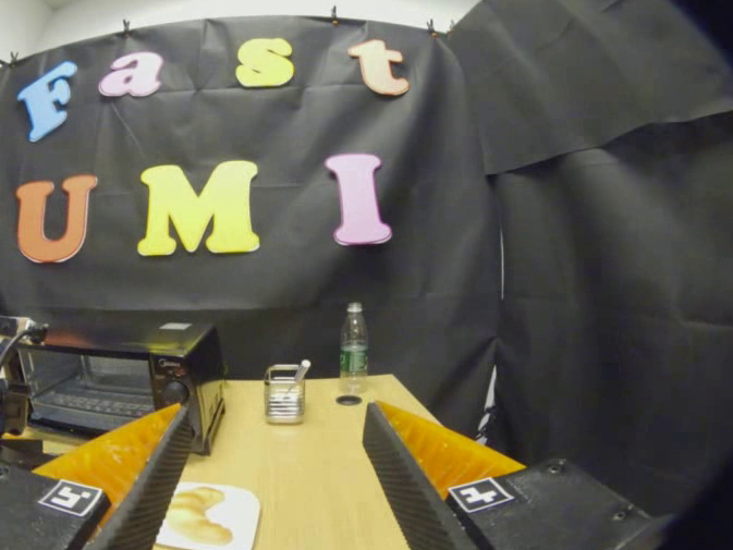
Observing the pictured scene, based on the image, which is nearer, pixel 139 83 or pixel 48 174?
pixel 48 174

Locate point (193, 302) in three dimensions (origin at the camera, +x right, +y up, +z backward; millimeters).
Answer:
(-466, -87, -868)

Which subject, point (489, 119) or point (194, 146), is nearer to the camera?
point (194, 146)

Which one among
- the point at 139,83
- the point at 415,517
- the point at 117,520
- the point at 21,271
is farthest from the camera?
the point at 139,83

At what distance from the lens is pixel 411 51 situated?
3.667 feet

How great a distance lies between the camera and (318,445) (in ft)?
1.675

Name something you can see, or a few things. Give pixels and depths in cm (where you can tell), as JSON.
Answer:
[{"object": "plastic bottle", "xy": [352, 349], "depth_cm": 73.8}, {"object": "oven", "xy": [118, 376], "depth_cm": 52.1}, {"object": "metal wire holder", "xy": [283, 392]}, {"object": "wooden table", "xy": [314, 485], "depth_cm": 39.7}]

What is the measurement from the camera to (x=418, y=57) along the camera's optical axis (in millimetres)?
1117

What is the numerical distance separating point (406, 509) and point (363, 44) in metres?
1.464

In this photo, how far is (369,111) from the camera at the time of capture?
1.048 metres

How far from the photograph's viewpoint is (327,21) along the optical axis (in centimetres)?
105.4

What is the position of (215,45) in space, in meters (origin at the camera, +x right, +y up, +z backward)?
(-0.474, 0.963, -0.929)

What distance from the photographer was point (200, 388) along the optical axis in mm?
447

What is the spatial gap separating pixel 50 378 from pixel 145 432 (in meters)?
0.566

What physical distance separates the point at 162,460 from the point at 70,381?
0.625m

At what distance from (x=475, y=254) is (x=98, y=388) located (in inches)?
41.72

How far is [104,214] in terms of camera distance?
31.39 inches

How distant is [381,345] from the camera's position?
38.88 inches
